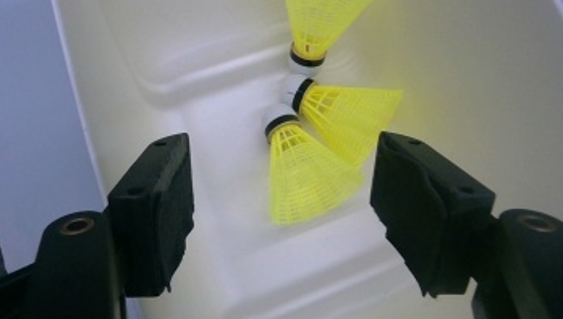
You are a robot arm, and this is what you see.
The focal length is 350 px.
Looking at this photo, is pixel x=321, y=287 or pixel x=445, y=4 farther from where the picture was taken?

Checking pixel x=321, y=287 against pixel x=445, y=4, the farther from the camera turns out to be pixel x=321, y=287.

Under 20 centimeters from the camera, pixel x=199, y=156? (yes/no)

no

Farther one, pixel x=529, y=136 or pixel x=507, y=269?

Looking at pixel x=529, y=136 and pixel x=507, y=269, the one further back is pixel x=529, y=136.

